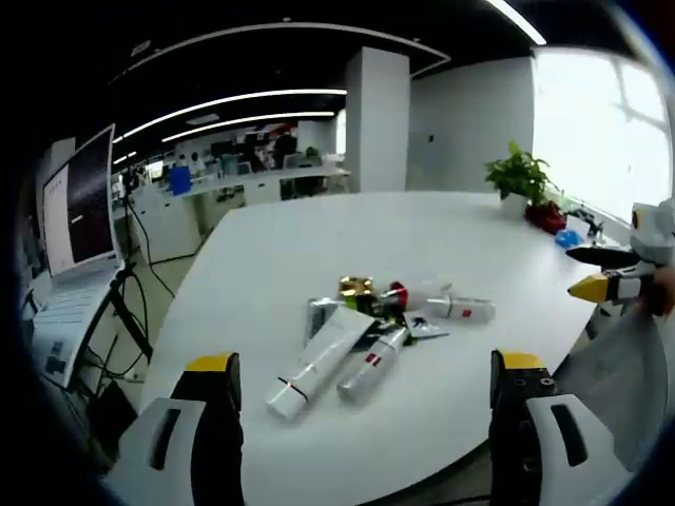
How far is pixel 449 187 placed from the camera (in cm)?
289.0

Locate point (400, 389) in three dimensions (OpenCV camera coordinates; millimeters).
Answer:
(49, 153, 230)

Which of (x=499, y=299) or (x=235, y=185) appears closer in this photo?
(x=499, y=299)

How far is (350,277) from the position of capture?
0.444 metres

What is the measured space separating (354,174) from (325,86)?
278.2cm

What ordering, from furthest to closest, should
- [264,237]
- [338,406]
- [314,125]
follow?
[314,125]
[264,237]
[338,406]

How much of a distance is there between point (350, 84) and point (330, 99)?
113.65 inches

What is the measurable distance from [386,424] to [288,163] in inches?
153.08

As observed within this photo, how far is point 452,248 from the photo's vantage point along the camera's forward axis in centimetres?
58.4

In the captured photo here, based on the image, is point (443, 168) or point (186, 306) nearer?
point (186, 306)

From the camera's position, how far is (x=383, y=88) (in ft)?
7.210

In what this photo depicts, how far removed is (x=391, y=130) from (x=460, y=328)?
9.437ft

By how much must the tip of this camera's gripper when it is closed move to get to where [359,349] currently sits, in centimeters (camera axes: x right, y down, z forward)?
(0.3, 7.1, 16.3)

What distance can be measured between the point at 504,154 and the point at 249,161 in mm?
4070

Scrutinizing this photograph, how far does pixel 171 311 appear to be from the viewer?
318mm

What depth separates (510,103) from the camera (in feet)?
5.308

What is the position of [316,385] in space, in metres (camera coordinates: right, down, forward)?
(-0.046, 0.137, 0.215)

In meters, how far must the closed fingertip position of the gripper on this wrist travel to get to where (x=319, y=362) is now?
0.136

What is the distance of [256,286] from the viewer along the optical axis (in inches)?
16.33

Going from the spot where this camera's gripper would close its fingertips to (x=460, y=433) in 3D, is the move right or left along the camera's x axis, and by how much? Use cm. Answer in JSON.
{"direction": "right", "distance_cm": 11.1}

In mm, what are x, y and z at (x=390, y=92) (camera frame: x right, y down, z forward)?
(405, -2146, 2253)

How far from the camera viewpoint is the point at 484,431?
0.529 ft

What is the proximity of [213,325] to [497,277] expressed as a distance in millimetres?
583

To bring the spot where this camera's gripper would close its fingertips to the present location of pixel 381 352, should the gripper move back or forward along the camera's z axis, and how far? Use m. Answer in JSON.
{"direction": "forward", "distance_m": 0.123}

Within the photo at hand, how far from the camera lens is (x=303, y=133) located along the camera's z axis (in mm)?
4946

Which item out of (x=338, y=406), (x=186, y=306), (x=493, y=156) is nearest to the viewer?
(x=338, y=406)

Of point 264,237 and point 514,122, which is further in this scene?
point 514,122
